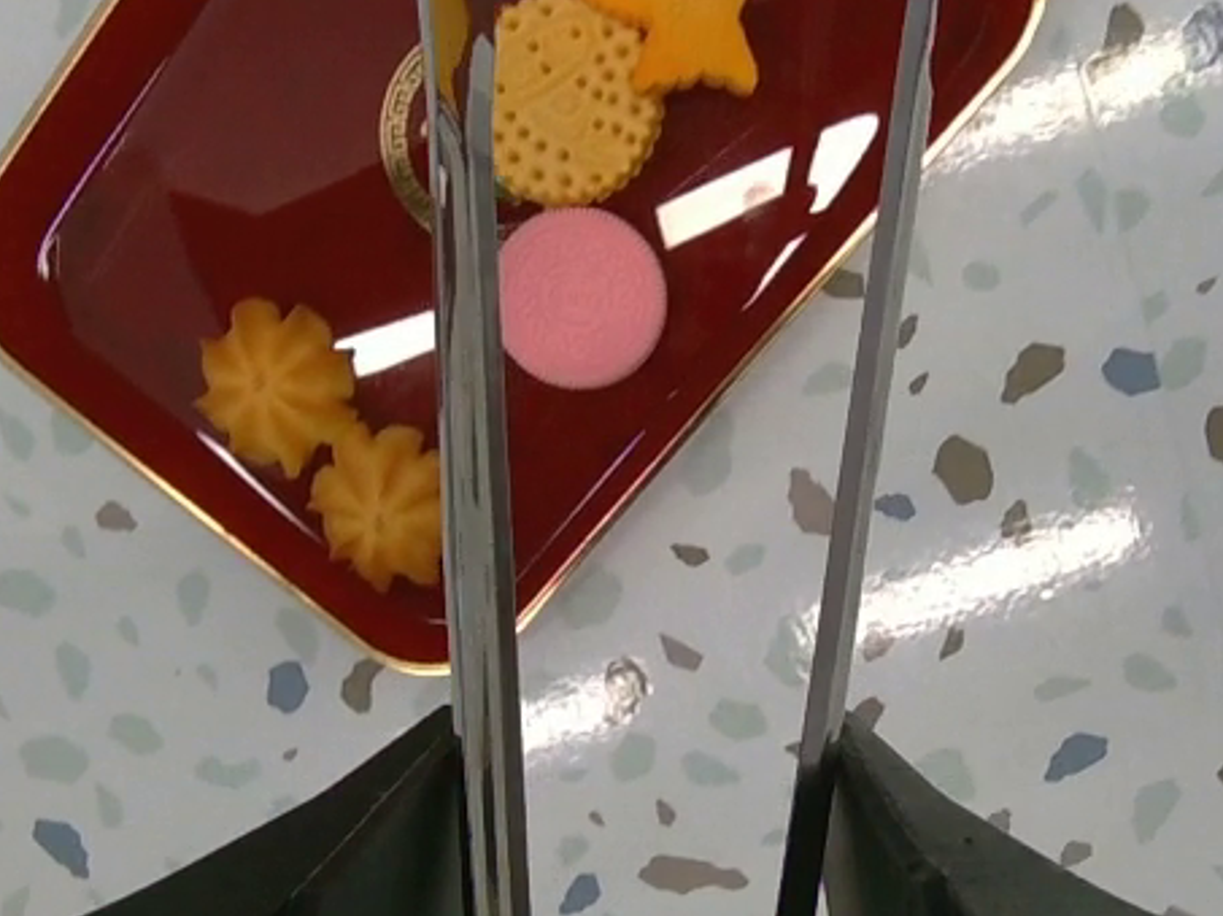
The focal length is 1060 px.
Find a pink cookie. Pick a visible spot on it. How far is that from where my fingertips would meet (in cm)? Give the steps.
Where the fingertips would meet: pixel (647, 726), depth ≈ 14.8 cm
Pink cookie: pixel (584, 279), depth ≈ 26.1 cm
Forward = object depth - fingertip depth = 26.1 - 14.8 = 11.3 cm
Right of the fingertips ≈ -2.2 cm
Down from the fingertips ≈ -9.2 cm
Distance = sqrt(forward^2 + right^2 + down^2) = sqrt(11.3^2 + (-2.2)^2 + (-9.2)^2) = 14.7 cm
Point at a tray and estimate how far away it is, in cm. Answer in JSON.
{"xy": [222, 149], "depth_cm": 26.4}
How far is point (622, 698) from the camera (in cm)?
29.6
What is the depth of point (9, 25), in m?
0.260
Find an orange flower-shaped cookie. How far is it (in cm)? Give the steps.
Pixel: (379, 490)
Edges: (376, 436), (376, 587)
Span in the image = 587 - 436 = 151 px
Physical span ≈ 4.0 cm
Distance = focal length * physical span / span in the image = 1060 * 4.0 / 151 = 28.1 cm
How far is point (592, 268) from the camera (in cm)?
26.0
